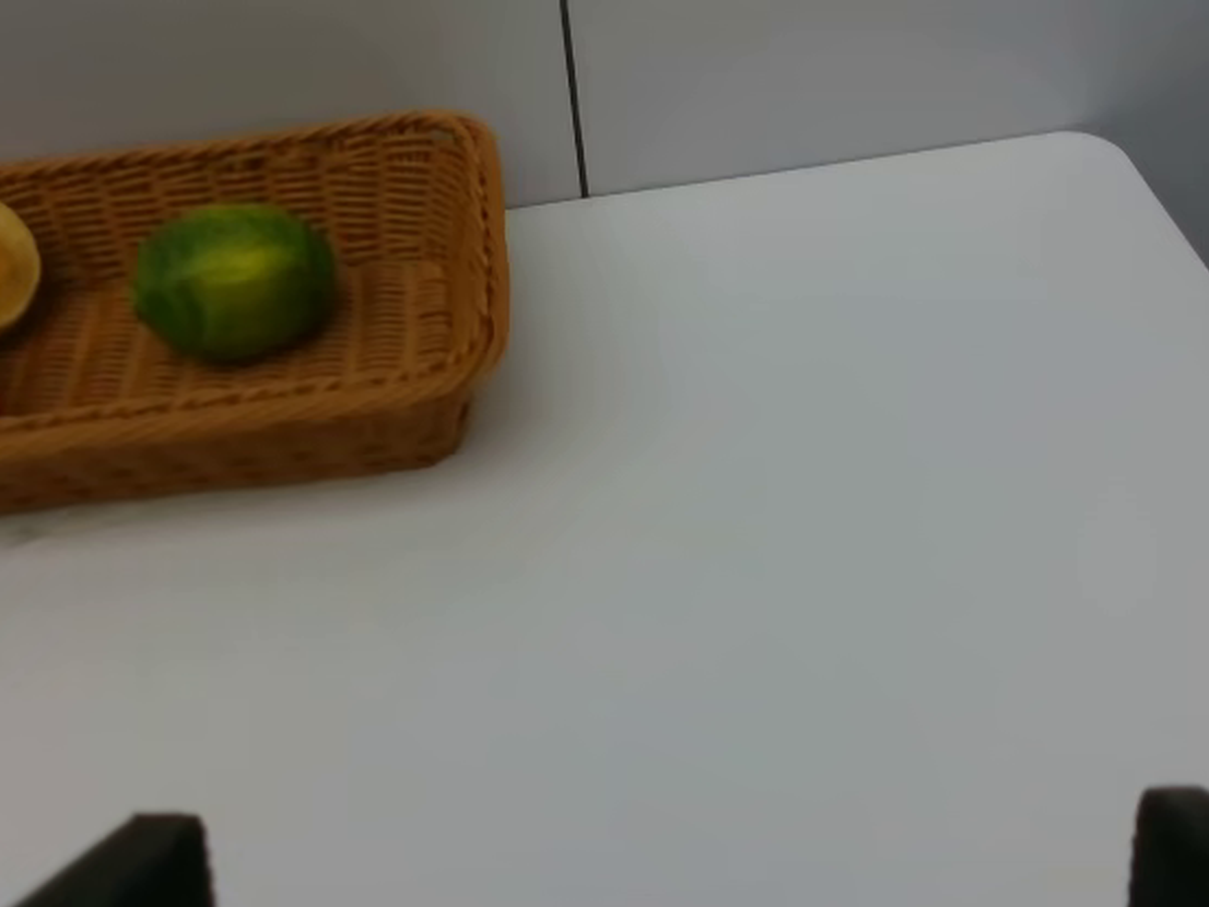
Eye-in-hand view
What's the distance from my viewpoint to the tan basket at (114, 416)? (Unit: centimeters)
49.4 centimeters
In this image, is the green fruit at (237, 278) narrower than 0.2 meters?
Yes
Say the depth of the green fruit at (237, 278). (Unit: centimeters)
54.6 centimeters
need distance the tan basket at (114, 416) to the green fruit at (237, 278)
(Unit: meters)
0.085 meters
